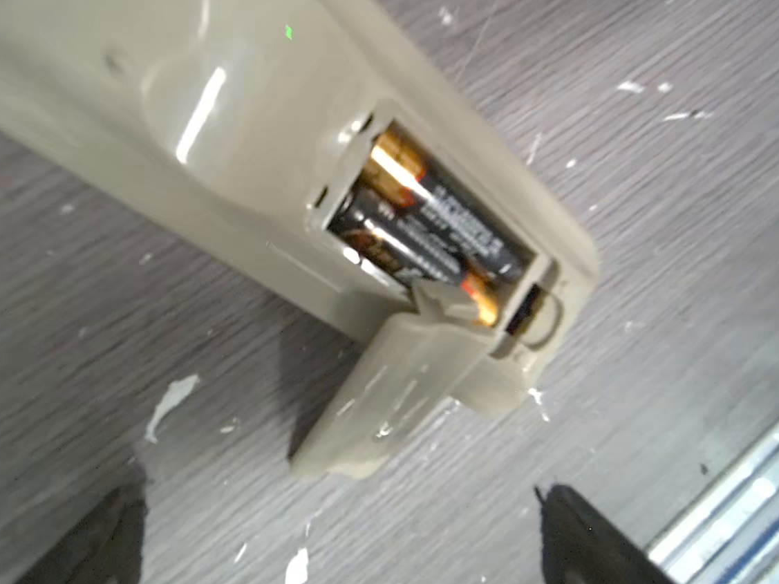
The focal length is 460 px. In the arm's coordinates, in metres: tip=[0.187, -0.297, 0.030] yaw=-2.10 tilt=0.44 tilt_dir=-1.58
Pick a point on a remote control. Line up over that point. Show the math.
Remote control: at (161, 70)
Going straight down, the gripper lands at: (304, 463)
Gap right in the picture ≈ -0.025 m
Gap up in the picture ≈ 0.079 m
Picture right, in the arm's axes = (cos(yaw), sin(yaw)) = (cos(-2.10), sin(-2.10)) = (-0.505, -0.863)
Picture up, in the arm's axes = (-sin(yaw), cos(yaw)) = (0.863, -0.505)
Move = gap right × picture right + gap up × picture up = -0.025 × (-0.505, -0.863) + 0.079 × (0.863, -0.505) = (0.081, -0.018) m
New position = tip + move = (0.187, -0.297) + (0.081, -0.018) = (0.268, -0.315) m
Distance to move = √(0.081² + (-0.018)²) = 0.083 m
Lined up before moving (within 0.02 m)? 0.083 ≥ 0.02, so no
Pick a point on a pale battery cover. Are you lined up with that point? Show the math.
Pale battery cover: at (398, 393)
Going straight down, the gripper lands at: (304, 463)
Gap right in the picture ≈ 0.016 m
Gap up in the picture ≈ 0.022 m
Picture right, in the arm's axes = (cos(yaw), sin(yaw)) = (cos(-2.10), sin(-2.10)) = (-0.505, -0.863)
Picture up, in the arm's axes = (-sin(yaw), cos(yaw)) = (0.863, -0.505)
Move = gap right × picture right + gap up × picture up = 0.016 × (-0.505, -0.863) + 0.022 × (0.863, -0.505) = (0.011, -0.025) m
New position = tip + move = (0.187, -0.297) + (0.011, -0.025) = (0.198, -0.322) m
Distance to move = √(0.011² + (-0.025)²) = 0.027 m
Lined up (within 0.02 m)? 0.027 ≥ 0.02, so no
